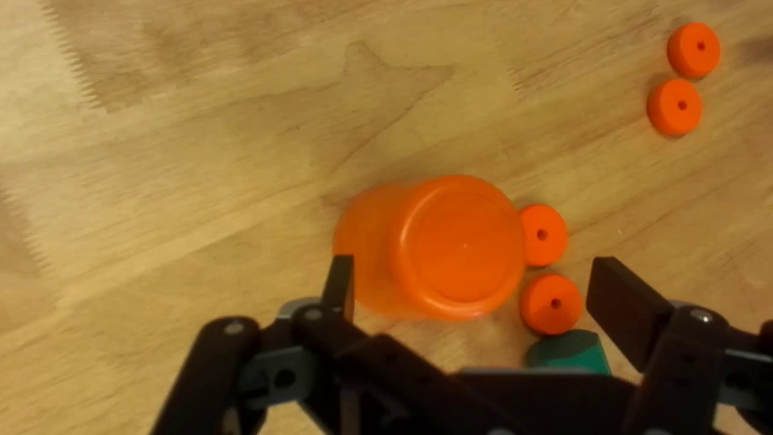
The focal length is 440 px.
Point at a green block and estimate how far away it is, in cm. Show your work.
Position in the image: (567, 351)
Edges: (532, 346), (604, 353)
Size in pixels = √((604 − 532)² + (353 − 346)²) = 72 px
Actual size ≈ 3.9 cm
Depth = focal length × actual size / size in pixels = 440 × 3.9 / 72 = 23.8 cm
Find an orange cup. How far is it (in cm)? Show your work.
Position in the image: (430, 231)
Edges: (429, 179), (429, 318)
Size in pixels = 318 − 179 = 139 px
Actual size ≈ 5.3 cm
Depth = focal length × actual size / size in pixels = 440 × 5.3 / 139 = 16.8 cm
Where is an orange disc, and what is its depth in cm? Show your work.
Position in the image: (551, 299)
Edges: (534, 330), (568, 280)
Size in pixels = √((568 − 534)² + (330 − 280)²) = 60 px
Actual size ≈ 3.7 cm
Depth = focal length × actual size / size in pixels = 440 × 3.7 / 60 = 27.1 cm
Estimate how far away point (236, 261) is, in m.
0.225
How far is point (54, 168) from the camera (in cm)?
20.6
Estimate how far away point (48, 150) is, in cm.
20.6
